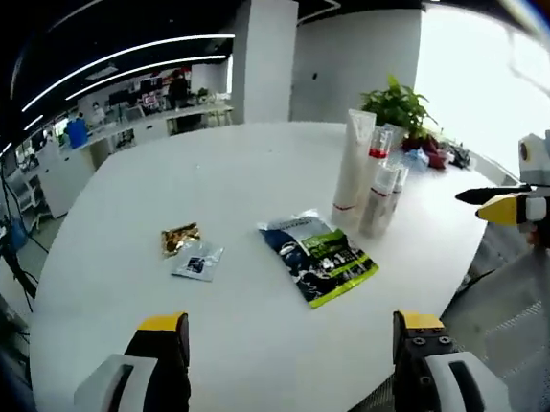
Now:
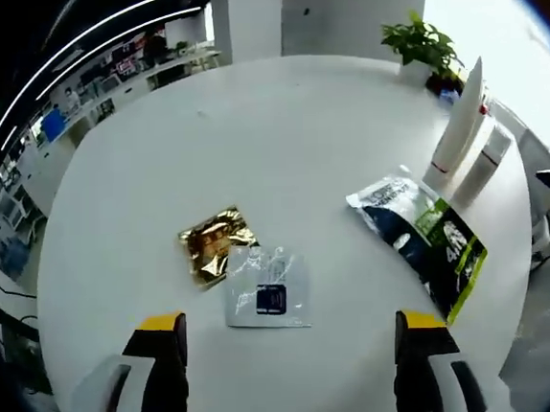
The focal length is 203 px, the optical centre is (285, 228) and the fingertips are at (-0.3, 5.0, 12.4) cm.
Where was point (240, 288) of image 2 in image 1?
[182, 258]
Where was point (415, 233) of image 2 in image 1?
[298, 246]
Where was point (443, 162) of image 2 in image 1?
[339, 200]
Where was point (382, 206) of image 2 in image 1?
[281, 230]
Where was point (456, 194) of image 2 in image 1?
[361, 229]
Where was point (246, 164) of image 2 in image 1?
[211, 201]
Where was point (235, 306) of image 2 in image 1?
[177, 266]
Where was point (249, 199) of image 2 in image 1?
[205, 220]
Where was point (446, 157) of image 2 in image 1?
[340, 196]
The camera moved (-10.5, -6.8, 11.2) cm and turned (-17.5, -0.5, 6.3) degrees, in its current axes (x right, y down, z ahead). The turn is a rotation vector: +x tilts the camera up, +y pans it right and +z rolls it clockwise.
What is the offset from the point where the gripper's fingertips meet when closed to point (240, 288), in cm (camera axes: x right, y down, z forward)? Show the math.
In image 1: (182, 258)
Lens distortion: large, but it mostly cancels out here
With the camera's turn undone = (182, 258) rotated by (17.5, 0.5, -6.3) degrees = (185, 207)
Disparity in y = 207 - 288 = -81 px
Pixels from centre = 207 - 228 = -21 px
Depth = (focal length * move down - pixels from centre * move ahead) / disparity = (203 * (-6.8) - (-21) * 11.2) / (-81) = (-1380.4 - (-235.2)) / (-81) = -1145.2 / (-81) = 14.1 cm
Right of the camera: about -3.3 cm
Down from the camera: about 4.4 cm
Offset = (right, down, depth) - fingertips = (-3.3, 4.4, 14.1) - (-0.3, 5.0, 12.4) = (-3.0, -0.6, 1.7) cm
Is that point where the fingertips would close? no
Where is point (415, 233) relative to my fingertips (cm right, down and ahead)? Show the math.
In image 1: (298, 246)
Lens distortion: too large to triangulate
Depth: about 16.7 cm
Right of the camera: about 12.5 cm
Down from the camera: about 0.5 cm
Offset = (right, down, depth) - fingertips = (12.5, 0.5, 16.7) - (-0.3, 5.0, 12.4) = (12.8, -4.5, 4.3) cm
Is that point where the fingertips would close? no
